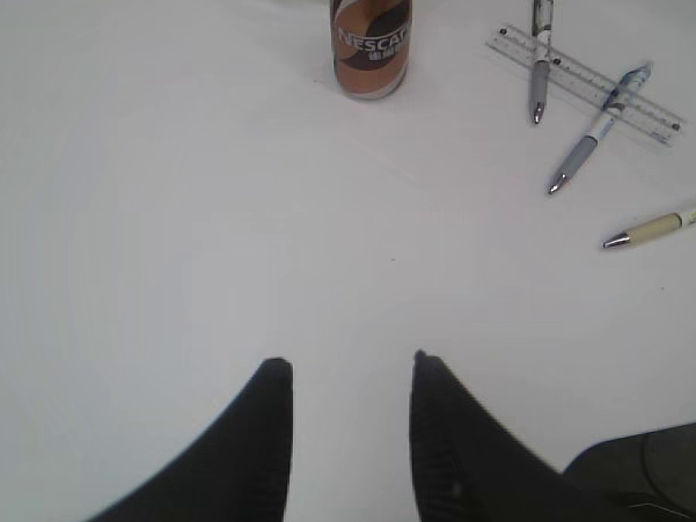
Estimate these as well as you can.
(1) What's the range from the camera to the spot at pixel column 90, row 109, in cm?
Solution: 45.6 centimeters
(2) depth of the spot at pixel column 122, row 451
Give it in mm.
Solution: 356 millimeters
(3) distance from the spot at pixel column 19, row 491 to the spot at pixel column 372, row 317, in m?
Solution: 0.241 meters
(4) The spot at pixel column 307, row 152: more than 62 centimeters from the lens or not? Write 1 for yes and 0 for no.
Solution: 0
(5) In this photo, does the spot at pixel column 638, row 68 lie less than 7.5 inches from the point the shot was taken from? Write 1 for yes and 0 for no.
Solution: 0
